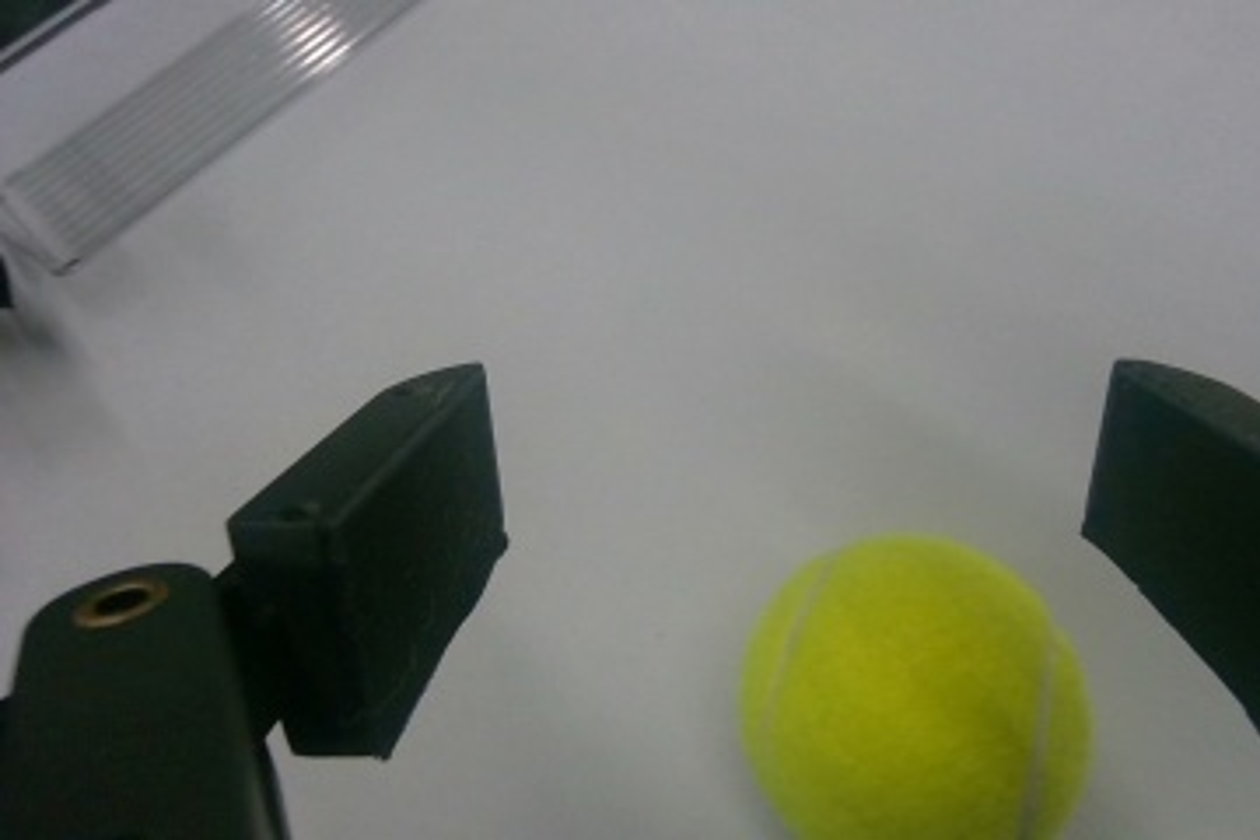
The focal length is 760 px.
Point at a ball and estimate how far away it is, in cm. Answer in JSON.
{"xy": [915, 691], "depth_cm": 12.7}
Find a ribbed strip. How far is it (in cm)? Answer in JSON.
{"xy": [176, 113], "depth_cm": 37.0}
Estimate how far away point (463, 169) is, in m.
0.307
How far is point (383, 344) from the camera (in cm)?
26.9
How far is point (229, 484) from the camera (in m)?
0.253
